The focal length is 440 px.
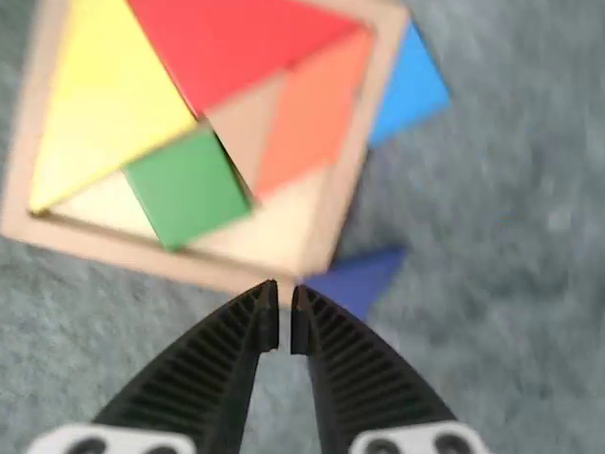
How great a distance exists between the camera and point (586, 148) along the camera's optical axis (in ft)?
0.590

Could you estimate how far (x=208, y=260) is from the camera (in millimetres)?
174

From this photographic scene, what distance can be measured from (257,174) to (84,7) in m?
0.082

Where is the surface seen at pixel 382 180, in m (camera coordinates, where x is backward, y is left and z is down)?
(-0.179, -0.032, -0.019)

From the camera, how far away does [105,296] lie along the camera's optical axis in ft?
0.588

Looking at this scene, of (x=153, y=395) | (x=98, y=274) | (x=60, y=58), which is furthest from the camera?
(x=98, y=274)

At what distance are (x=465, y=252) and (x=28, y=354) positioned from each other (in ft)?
0.607

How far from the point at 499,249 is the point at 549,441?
0.101 meters

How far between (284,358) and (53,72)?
14.1cm

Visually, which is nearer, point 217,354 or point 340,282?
point 217,354

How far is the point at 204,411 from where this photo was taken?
0.082m

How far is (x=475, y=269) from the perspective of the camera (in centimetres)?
18.8

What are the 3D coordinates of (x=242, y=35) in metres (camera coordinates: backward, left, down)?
(-0.155, 0.021, -0.067)

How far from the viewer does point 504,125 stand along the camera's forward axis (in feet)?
0.582

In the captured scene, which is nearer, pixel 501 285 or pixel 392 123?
pixel 392 123

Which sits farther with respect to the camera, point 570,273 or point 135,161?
point 570,273

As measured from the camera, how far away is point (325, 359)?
9.7 centimetres

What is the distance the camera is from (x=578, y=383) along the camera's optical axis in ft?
0.667

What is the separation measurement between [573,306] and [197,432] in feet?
0.585

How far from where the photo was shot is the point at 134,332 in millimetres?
184

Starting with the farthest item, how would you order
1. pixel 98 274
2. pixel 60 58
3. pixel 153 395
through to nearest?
pixel 98 274, pixel 60 58, pixel 153 395

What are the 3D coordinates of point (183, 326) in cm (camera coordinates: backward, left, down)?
(-18.5, 5.0, 4.2)

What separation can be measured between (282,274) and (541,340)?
11.9 cm
